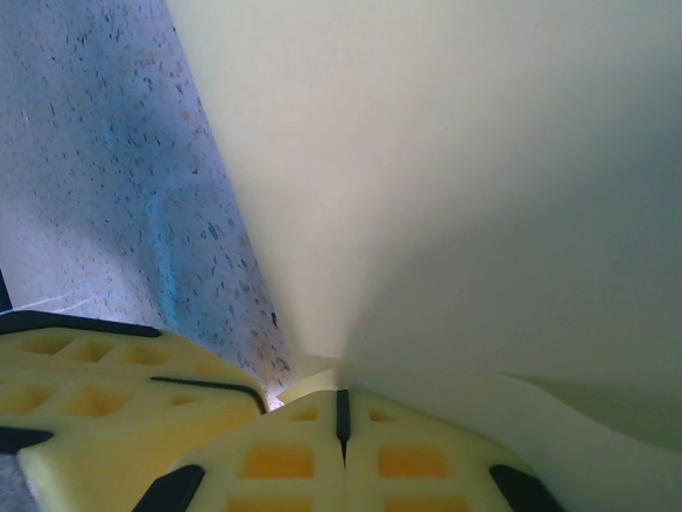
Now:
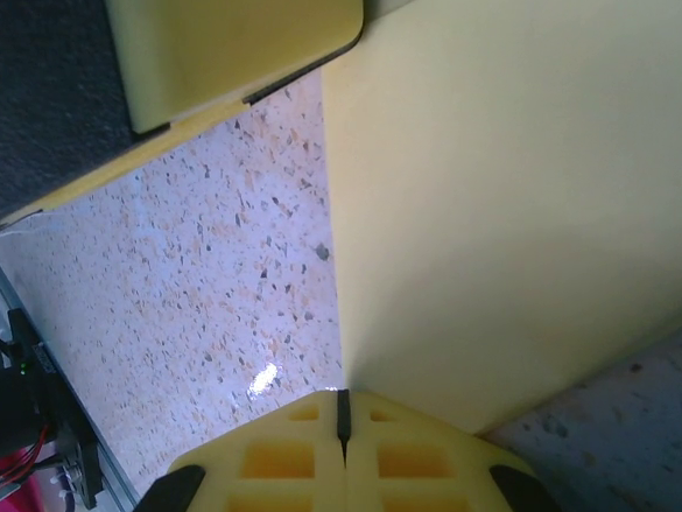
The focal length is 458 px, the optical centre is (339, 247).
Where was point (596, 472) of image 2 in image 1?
out of view
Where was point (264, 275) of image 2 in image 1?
hidden
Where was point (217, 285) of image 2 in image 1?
hidden
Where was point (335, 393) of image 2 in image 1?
on the gripper
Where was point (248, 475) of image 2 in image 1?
on the gripper
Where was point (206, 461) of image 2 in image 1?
on the gripper
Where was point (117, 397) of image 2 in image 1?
out of view
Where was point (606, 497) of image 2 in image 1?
out of view
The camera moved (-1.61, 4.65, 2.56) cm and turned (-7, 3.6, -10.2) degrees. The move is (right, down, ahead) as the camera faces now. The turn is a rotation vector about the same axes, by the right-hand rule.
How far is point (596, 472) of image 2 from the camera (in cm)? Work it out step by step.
Match in image 1: out of view, so can't triangulate
Estimated depth ≈ 6.1 cm
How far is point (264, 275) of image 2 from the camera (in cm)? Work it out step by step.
Match in image 1: hidden, so can't triangulate
Estimated depth ≈ 11.0 cm
